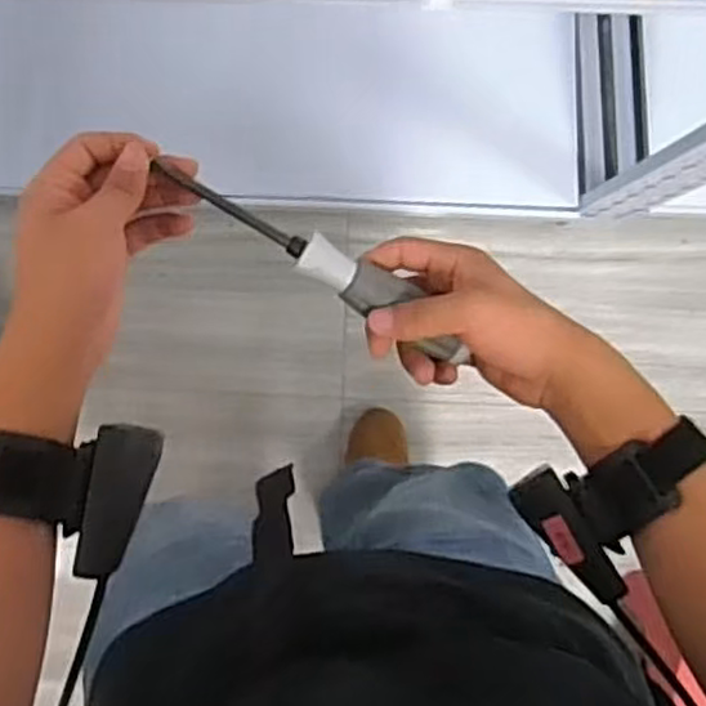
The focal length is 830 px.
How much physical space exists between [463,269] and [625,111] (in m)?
0.955

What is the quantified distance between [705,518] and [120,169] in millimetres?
344

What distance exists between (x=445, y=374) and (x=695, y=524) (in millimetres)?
143

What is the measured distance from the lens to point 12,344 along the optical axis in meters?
0.397

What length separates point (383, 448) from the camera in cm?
134.5

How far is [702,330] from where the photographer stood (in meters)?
1.417

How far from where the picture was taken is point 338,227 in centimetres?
137.9

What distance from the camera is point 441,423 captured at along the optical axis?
139.7 centimetres

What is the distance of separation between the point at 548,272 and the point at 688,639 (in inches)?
37.66

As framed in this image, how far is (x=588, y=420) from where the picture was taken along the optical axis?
1.481 ft

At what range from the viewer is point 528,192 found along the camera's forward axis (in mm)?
1341

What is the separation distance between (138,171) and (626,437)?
0.938 ft

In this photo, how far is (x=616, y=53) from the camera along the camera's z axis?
1.278 metres

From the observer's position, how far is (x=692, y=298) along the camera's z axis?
4.649 ft

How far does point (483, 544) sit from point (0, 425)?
1.292ft

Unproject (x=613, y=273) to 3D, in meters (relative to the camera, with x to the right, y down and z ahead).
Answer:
(0.419, -0.138, 1.356)

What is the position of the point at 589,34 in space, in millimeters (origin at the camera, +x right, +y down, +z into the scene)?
(383, -517, 1276)

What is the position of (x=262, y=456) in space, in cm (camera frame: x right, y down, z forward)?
(-14.4, 14.8, 135.0)
